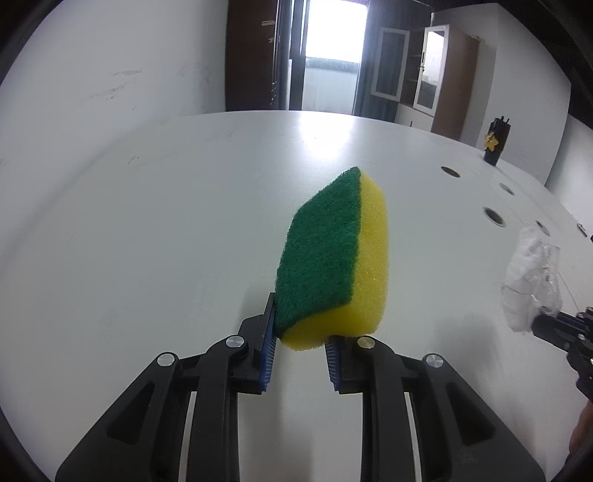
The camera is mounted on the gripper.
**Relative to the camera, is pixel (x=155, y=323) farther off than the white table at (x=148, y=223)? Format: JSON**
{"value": false}

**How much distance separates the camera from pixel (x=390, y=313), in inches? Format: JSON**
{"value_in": 7.6}

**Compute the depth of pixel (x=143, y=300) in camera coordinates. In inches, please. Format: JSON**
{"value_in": 7.1}

